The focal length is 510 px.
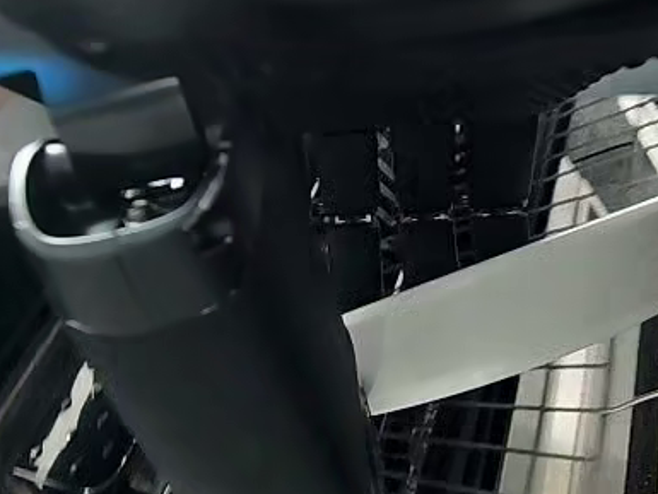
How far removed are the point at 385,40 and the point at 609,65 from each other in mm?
28

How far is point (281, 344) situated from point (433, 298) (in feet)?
0.182

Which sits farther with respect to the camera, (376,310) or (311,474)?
(376,310)

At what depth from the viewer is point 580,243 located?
120 mm

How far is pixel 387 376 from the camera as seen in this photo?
0.371ft

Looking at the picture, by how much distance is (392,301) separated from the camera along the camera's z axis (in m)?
0.110

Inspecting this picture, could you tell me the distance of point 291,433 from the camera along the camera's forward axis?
7.0 cm

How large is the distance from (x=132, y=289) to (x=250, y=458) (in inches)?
1.22

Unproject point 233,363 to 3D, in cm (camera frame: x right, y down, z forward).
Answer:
(-1.2, 1.4, 6.2)

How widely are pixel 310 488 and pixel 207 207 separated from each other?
0.155ft

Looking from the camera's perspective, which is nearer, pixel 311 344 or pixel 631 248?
pixel 311 344

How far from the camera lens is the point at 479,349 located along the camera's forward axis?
120 mm

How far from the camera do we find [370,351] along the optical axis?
0.110 m

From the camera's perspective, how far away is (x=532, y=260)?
11.6 cm

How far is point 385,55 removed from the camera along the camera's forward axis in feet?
0.184

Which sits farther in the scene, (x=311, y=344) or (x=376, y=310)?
(x=376, y=310)

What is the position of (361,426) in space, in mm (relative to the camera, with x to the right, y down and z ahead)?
(5, 29, 81)

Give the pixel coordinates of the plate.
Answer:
[534,306]
